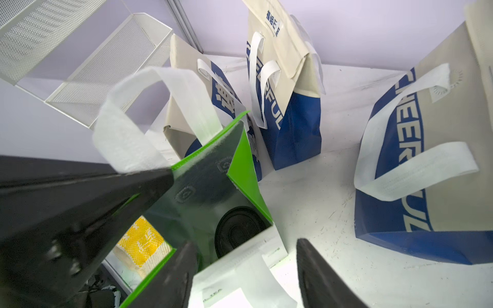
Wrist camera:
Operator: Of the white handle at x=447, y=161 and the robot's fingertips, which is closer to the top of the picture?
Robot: the white handle at x=447, y=161
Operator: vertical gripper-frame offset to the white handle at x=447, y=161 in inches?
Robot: up by 0.7
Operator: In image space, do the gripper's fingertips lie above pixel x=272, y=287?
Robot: yes
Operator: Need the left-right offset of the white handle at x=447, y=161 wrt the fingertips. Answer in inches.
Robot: right by 6.5
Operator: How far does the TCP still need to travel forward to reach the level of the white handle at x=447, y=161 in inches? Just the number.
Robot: 2.4
